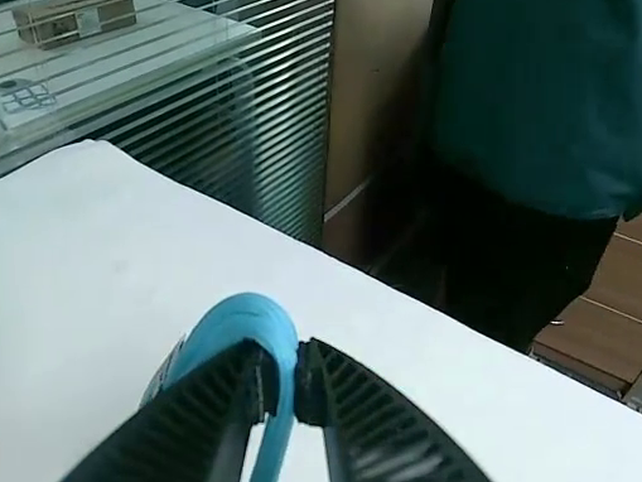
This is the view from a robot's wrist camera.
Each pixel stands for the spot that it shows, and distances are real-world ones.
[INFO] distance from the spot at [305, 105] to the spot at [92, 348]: 734 millimeters.
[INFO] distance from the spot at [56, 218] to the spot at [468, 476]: 587 millimeters.
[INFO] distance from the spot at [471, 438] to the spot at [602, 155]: 472 millimeters.
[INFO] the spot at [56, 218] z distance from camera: 590 millimeters.
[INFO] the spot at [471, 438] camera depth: 466 millimeters.
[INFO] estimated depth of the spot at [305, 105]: 1111 millimeters.
